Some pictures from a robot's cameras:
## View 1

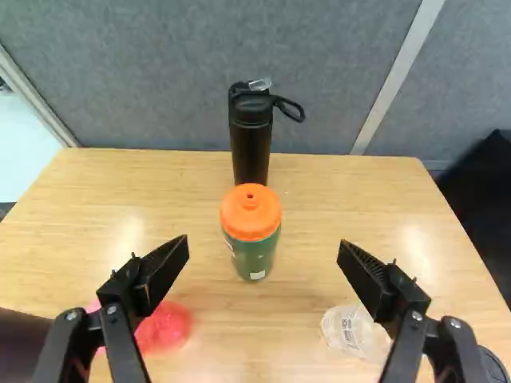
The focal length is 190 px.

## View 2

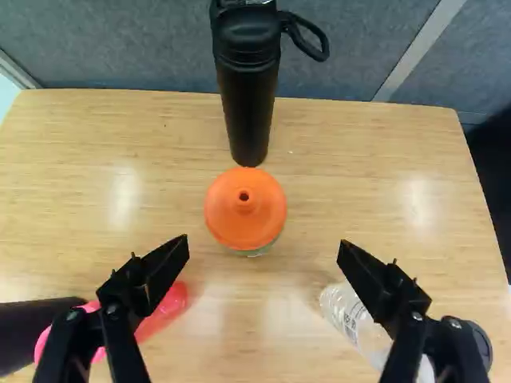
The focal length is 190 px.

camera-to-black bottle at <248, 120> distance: 10.0 inches.
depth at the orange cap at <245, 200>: 5.7 inches.
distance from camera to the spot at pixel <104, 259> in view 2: 12.7 inches.
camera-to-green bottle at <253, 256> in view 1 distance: 9.1 inches.
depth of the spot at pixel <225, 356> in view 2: 11.3 inches.
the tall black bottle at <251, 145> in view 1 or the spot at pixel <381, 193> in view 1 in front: The tall black bottle at <251, 145> in view 1.
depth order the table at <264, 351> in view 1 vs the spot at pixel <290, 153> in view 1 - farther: The spot at pixel <290, 153> in view 1.
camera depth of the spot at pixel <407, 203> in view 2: 14.5 inches.
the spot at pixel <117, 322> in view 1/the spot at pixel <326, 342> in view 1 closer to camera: The spot at pixel <117, 322> in view 1.
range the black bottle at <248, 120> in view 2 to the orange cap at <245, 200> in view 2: 6.0 inches.
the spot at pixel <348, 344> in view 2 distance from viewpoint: 11.6 inches.
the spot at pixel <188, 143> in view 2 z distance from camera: 15.7 inches.
